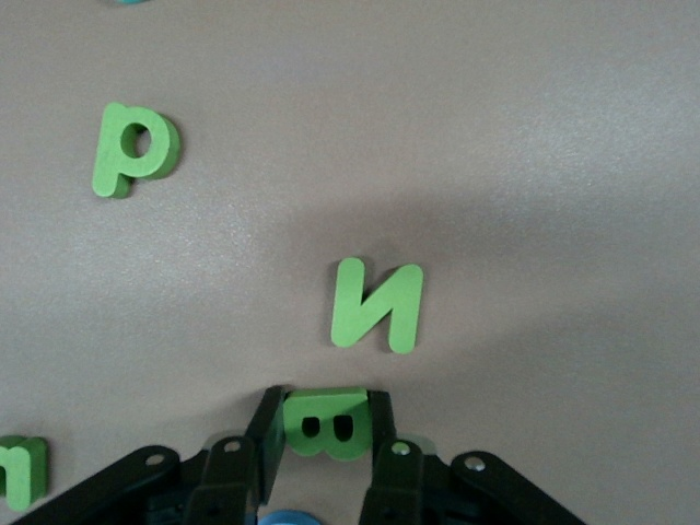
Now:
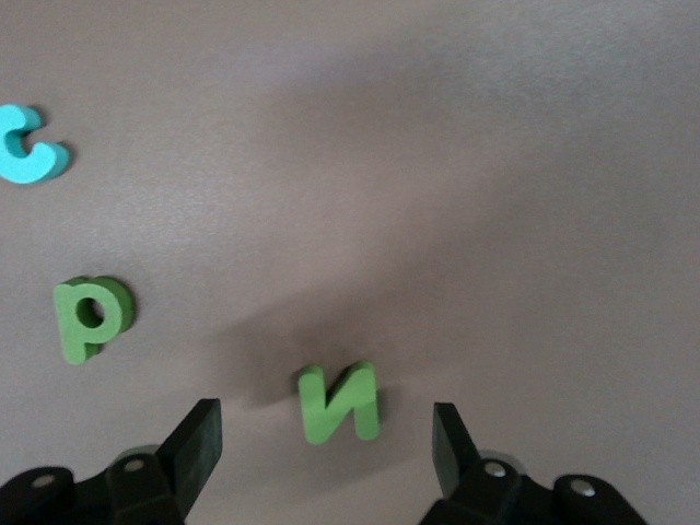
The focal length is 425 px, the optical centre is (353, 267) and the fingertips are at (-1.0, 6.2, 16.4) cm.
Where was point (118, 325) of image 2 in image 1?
[161, 161]
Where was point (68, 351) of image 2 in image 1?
[98, 178]
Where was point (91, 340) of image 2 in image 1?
[126, 171]
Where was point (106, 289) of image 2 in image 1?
[161, 118]
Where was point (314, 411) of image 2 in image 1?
[348, 305]
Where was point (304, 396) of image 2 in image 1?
[341, 284]
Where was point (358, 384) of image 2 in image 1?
[403, 281]
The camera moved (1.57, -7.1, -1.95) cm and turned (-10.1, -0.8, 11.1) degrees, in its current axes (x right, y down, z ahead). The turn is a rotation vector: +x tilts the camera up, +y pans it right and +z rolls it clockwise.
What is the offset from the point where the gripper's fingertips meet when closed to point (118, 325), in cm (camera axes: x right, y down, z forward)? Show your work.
In image 1: (161, 161)
Lens distortion: small
Corrected for the turn = (161, 161) rotated by (10.1, 0.8, -11.1) degrees = (133, 120)
Disparity in y = 120 - 325 = -205 px
Pixels from centre = 120 - 267 = -147 px
Depth = (focal length · move down - pixels from centre · move ahead) / disparity = (425 · (-7.1) - (-147) · (-1.95)) / (-205) = (-3017.5 - 286.65) / (-205) = -3304.15 / (-205) = 16.1 cm
Right of the camera = (x - centre x) · depth / focal length = (118 - 353) · 16.1 / 425 = -8.9 cm
Down from the camera = (y - centre y) · depth / focal length = (325 - 267) · 16.1 / 425 = 2.2 cm
From the fingertips = (right, down, depth) - fingertips = (-8.9, 2.2, 16.1) - (-1.0, 6.2, 16.4) = (-7.9, -4.0, -0.3) cm
Between the fingers? no
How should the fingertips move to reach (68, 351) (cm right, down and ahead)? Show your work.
In image 1: (98, 178)
Lens distortion: small
Corrected for the turn = (98, 178) rotated by (10.1, 0.8, -11.1) degrees = (75, 151)
Disparity in y = 151 - 351 = -200 px
Pixels from centre = 151 - 267 = -116 px
Depth = (focal length · move down - pixels from centre · move ahead) / disparity = (425 · (-7.1) - (-116) · (-1.95)) / (-200) = (-3017.5 - 226.2) / (-200) = -3243.7 / (-200) = 16.2 cm
Right of the camera ≈ -11.0 cm
Down from the camera ≈ 3.3 cm
From the fingertips = (right, down, depth) - fingertips = (-11.0, 3.3, 16.2) - (-1.0, 6.2, 16.4) = (-10.0, -2.9, -0.2) cm
Between the fingers? no
